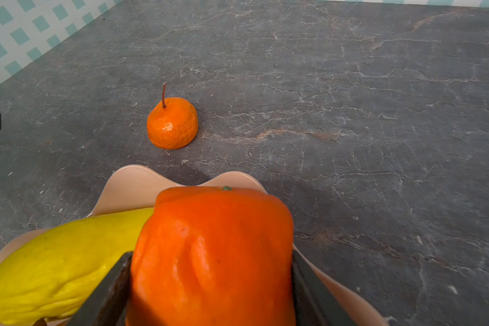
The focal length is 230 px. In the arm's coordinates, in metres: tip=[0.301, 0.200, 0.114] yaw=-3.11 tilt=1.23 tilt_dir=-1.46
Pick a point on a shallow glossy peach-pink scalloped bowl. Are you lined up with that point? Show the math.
Shallow glossy peach-pink scalloped bowl: at (135, 184)
Spot straight below the gripper: (208, 267)
Gap right in the image ≈ -0.071 m
Gap up in the image ≈ 0.074 m
Image right, in the arm's axes = (cos(yaw), sin(yaw)) = (cos(-3.11), sin(-3.11)) = (-1.000, -0.032)
Image up, in the arm's axes = (-sin(yaw), cos(yaw)) = (0.032, -1.000)
Move = gap right × image right + gap up × image up = -0.071 × (-1.000, -0.032) + 0.074 × (0.032, -1.000) = (0.073, -0.072) m
New position = tip + move = (0.301, 0.200) + (0.073, -0.072) = (0.374, 0.128) m
Distance to move = √(0.073² + (-0.072)²) = 0.103 m
Lined up (within 0.02 m)? 0.103 ≥ 0.02, so no
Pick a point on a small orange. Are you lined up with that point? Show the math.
Small orange: at (174, 117)
Spot straight below the gripper: (208, 267)
Gap right in the image ≈ -0.052 m
Gap up in the image ≈ 0.161 m
Image right, in the arm's axes = (cos(yaw), sin(yaw)) = (cos(-3.11), sin(-3.11)) = (-1.000, -0.032)
Image up, in the arm's axes = (-sin(yaw), cos(yaw)) = (0.032, -1.000)
Move = gap right × image right + gap up × image up = -0.052 × (-1.000, -0.032) + 0.161 × (0.032, -1.000) = (0.057, -0.159) m
New position = tip + move = (0.301, 0.200) + (0.057, -0.159) = (0.358, 0.041) m
Distance to move = √(0.057² + (-0.159)²) = 0.169 m
Lined up (within 0.02 m)? 0.169 ≥ 0.02, so no
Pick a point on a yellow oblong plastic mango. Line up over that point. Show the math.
Yellow oblong plastic mango: at (46, 279)
Spot straight below the gripper: (208, 267)
Gap right in the image ≈ -0.100 m
Gap up in the image ≈ 0.007 m, ignoring height (the point only appears below the landing spot because of the viewpoint)
Image right, in the arm's axes = (cos(yaw), sin(yaw)) = (cos(-3.11), sin(-3.11)) = (-1.000, -0.032)
Image up, in the arm's axes = (-sin(yaw), cos(yaw)) = (0.032, -1.000)
Move = gap right × image right + gap up × image up = -0.100 × (-1.000, -0.032) + 0.007 × (0.032, -1.000) = (0.100, -0.004) m
New position = tip + move = (0.301, 0.200) + (0.100, -0.004) = (0.401, 0.196) m
Distance to move = √(0.100² + (-0.004)²) = 0.100 m
Already lined up (within 0.02 m)? 0.100 ≥ 0.02, so no
